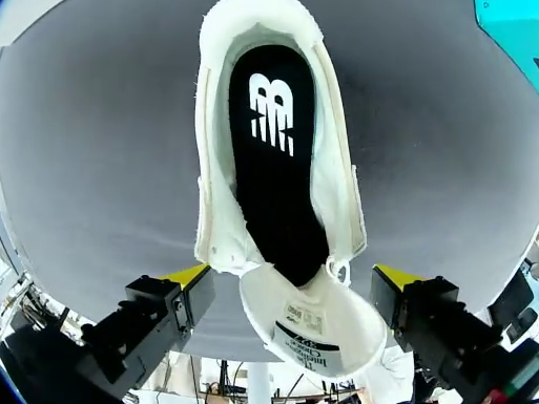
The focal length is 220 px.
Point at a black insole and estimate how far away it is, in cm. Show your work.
Pixel: (277, 162)
Edge pixels: (235, 169), (310, 163)
Size in pixels = √((310 - 235)² + (169 - 163)²) = 75 px
Actual size ≈ 5.7 cm
Distance from the camera = focal length · actual size / size in pixels = 220 · 5.7 / 75 = 16.7 cm
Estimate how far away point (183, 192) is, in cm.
20.1
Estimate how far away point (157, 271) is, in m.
0.24
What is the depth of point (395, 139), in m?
0.20
